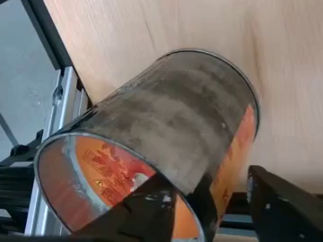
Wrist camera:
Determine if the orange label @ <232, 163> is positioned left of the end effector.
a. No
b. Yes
a
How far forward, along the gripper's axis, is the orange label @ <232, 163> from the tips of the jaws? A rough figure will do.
0.02m
